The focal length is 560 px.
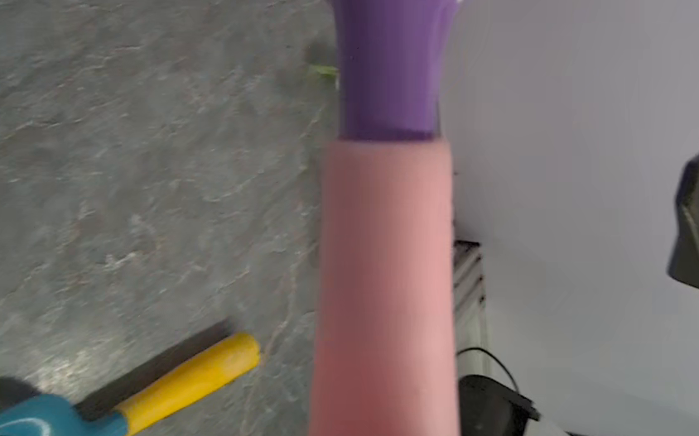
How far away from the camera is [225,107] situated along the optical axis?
1.235 feet

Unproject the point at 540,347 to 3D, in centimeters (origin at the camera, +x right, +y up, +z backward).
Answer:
(27.1, -16.7, -79.6)

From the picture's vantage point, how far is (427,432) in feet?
0.225

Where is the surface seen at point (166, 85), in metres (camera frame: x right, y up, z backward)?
(-0.110, 0.076, -0.336)

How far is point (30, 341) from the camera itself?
0.283 meters

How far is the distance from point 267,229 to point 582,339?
52.7 centimetres

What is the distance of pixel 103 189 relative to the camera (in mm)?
308

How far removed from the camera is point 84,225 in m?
0.300

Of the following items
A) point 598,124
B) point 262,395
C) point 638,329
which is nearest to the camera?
point 262,395

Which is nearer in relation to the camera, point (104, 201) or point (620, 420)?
point (104, 201)

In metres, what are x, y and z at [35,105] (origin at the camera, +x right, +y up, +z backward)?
(-0.153, 0.052, -0.273)

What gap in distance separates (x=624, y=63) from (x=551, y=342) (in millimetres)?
368

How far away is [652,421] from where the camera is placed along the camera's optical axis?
747 mm

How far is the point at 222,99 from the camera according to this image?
374mm

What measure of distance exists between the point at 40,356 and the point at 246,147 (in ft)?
0.573

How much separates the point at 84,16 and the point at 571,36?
0.540m

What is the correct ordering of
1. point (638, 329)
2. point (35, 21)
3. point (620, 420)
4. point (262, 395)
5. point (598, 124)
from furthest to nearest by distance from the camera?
point (620, 420) → point (638, 329) → point (598, 124) → point (262, 395) → point (35, 21)

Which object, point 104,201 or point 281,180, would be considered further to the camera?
point 281,180

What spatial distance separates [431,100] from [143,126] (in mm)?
285

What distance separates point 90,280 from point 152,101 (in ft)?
0.329

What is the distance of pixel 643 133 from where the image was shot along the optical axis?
0.633 metres

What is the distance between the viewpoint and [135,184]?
12.74 inches

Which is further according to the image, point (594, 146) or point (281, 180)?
point (594, 146)
